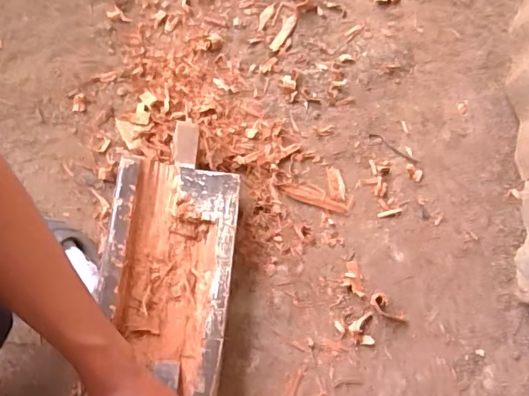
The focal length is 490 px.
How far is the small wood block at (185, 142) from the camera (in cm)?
54.4
